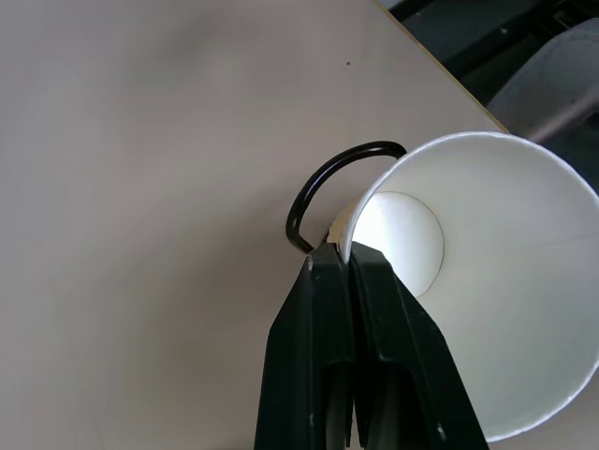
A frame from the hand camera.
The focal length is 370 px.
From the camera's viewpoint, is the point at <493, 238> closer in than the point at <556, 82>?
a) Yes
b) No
a
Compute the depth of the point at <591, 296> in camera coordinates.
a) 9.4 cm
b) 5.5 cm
a
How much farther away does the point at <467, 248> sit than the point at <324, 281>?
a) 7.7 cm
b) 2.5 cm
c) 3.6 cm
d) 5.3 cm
a
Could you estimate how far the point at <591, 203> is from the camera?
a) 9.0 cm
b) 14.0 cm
a
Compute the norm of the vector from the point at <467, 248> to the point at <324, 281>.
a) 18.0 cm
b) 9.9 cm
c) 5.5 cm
b
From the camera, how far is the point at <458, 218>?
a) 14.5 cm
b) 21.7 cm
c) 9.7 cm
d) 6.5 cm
a
